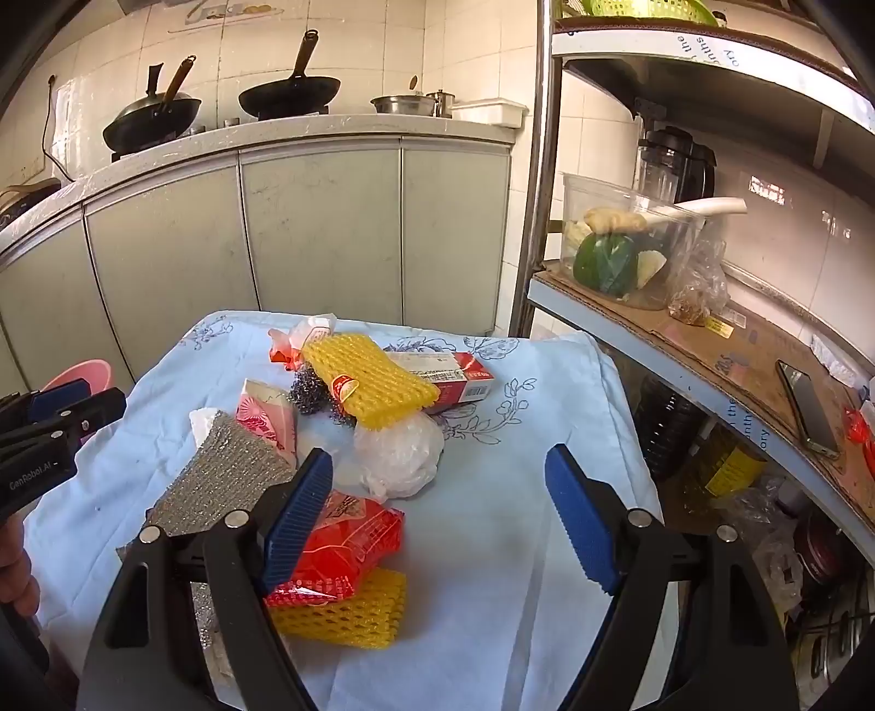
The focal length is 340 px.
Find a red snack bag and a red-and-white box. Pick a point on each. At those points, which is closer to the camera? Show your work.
Red snack bag: pixel (356, 531), depth ≈ 13.5 cm
Red-and-white box: pixel (460, 376), depth ≈ 26.9 cm
Depths: 13.5 < 26.9
Closer: red snack bag
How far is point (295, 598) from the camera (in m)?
0.108
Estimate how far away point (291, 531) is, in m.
0.074
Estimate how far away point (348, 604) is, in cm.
13.2
